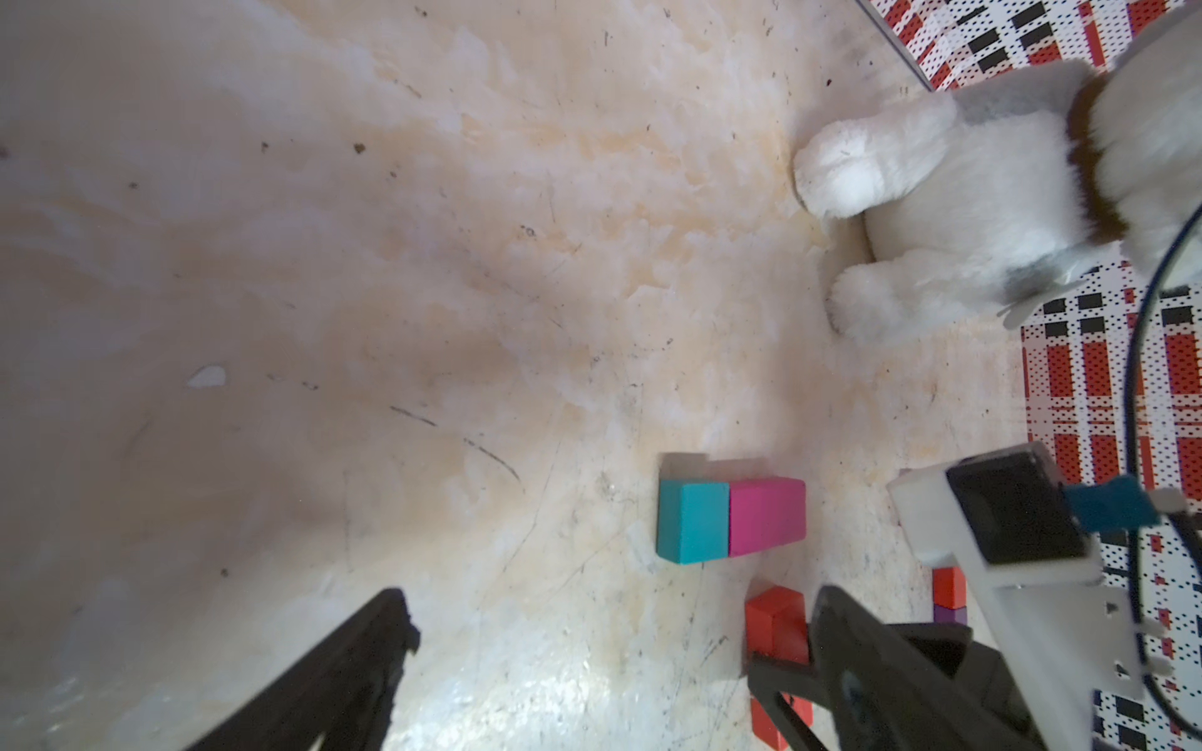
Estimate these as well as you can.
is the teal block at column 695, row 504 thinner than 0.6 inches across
no

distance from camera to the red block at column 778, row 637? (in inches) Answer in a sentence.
It's roughly 8 inches from the lens.

